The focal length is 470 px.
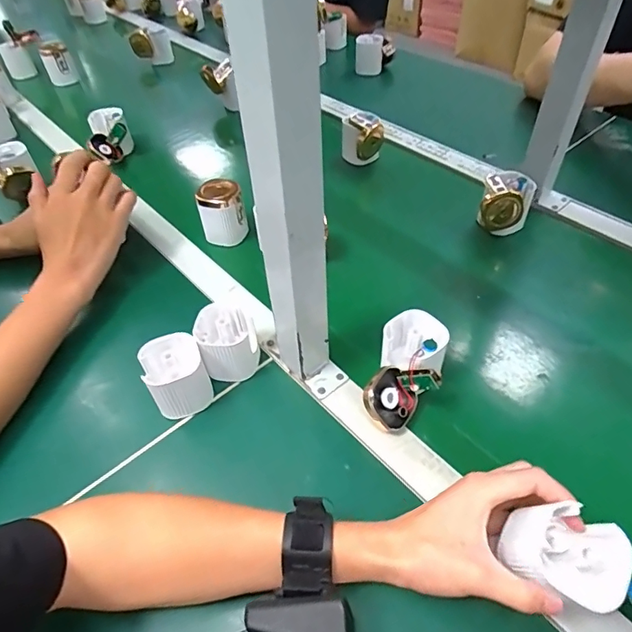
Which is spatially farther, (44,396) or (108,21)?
(108,21)

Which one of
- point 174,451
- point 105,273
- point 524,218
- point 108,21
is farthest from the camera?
point 108,21

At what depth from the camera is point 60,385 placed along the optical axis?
18.92 inches

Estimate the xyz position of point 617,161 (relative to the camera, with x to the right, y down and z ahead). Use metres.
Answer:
(0.482, -0.247, 0.747)

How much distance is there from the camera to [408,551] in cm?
31.6

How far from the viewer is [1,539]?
0.289 meters

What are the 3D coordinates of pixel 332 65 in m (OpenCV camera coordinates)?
(0.039, -0.586, 1.092)

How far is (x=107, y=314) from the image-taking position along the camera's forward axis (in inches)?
21.93

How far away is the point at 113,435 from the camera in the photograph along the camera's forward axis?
1.603ft

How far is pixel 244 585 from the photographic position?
0.328 meters

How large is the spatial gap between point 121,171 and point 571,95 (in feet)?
2.219

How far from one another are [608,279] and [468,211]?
20.8 cm

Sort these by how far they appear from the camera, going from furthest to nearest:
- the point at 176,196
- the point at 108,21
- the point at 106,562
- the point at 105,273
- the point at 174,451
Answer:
1. the point at 108,21
2. the point at 176,196
3. the point at 105,273
4. the point at 174,451
5. the point at 106,562

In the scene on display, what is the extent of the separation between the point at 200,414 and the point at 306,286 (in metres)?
0.176

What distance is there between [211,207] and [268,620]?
46.8 cm

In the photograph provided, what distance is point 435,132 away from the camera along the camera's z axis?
1.049 meters

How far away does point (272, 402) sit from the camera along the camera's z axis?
471 mm

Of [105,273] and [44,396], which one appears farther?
[105,273]

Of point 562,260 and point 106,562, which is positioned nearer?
point 106,562

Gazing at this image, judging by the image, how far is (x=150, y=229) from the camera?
672mm

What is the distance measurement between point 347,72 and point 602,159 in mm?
585

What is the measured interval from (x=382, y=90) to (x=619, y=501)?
2.978 feet

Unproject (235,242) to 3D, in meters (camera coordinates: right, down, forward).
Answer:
(-0.111, -0.102, 0.649)
